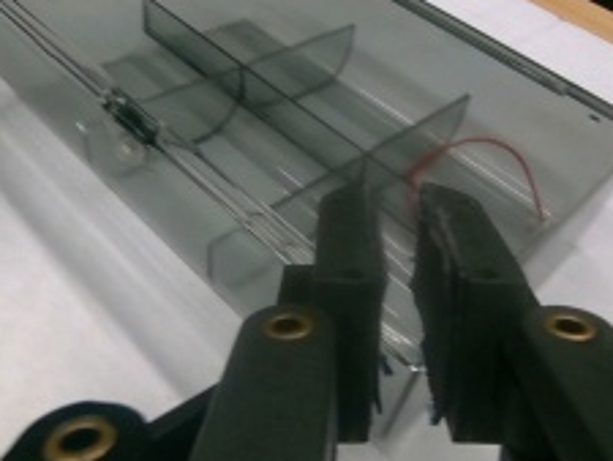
Question: Which is further off, pixel x=173, y=75 or pixel x=513, y=61?
a: pixel x=513, y=61 b: pixel x=173, y=75
Answer: b: pixel x=173, y=75

Question: If you measured straight from pixel x=513, y=388 to pixel x=170, y=295 with a ruler, what would you get?
a: 199 millimeters b: 120 millimeters
Answer: b: 120 millimeters

Question: How far are pixel x=173, y=75 and pixel x=341, y=323 from each other?
a: 191 millimeters b: 95 millimeters
Answer: a: 191 millimeters

Question: From where this photo was taken, how far away is pixel x=99, y=276?
a: 358 millimeters b: 249 millimeters c: 173 millimeters d: 120 millimeters
Answer: c: 173 millimeters

Question: I need to know which is nearer the camera, pixel x=170, y=295 or pixel x=341, y=323.
a: pixel x=341, y=323 b: pixel x=170, y=295
Answer: a: pixel x=341, y=323

Question: Judging from the image, how far is pixel x=486, y=69 from pixel x=99, y=276?
a: 146 millimeters b: 69 millimeters c: 307 millimeters
Answer: a: 146 millimeters

